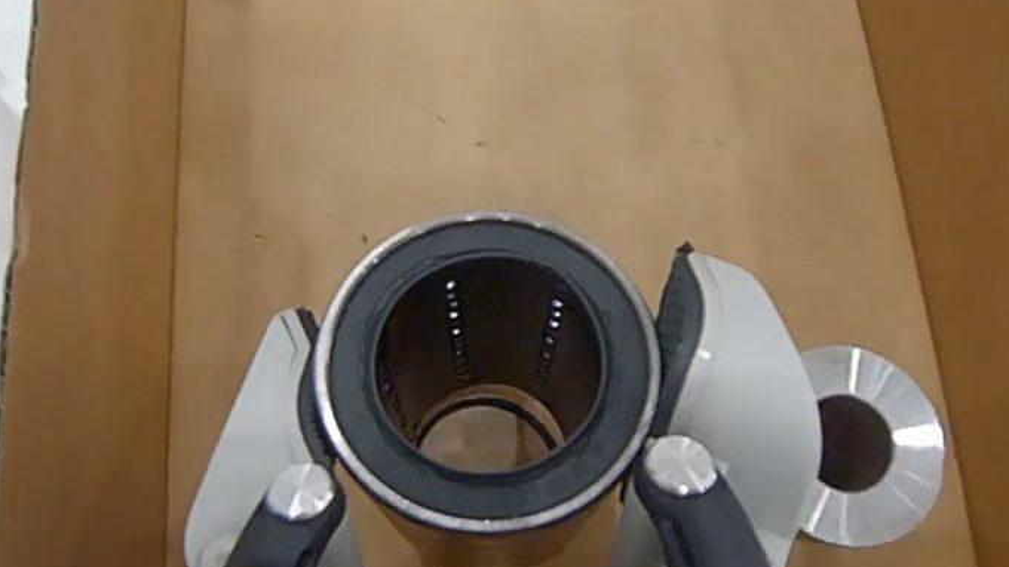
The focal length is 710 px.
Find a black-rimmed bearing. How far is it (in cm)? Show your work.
Location: (488, 492)
Endpoints: (366, 256), (607, 496)
Apparent span = √((607 - 366)² + (496 - 256)²) = 340 px
True span ≈ 5.2 cm
Distance = focal length × true span / apparent span = 710 × 5.2 / 340 = 10.9 cm
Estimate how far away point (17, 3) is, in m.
0.210
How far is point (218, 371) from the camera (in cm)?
18.1
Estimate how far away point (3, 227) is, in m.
0.123
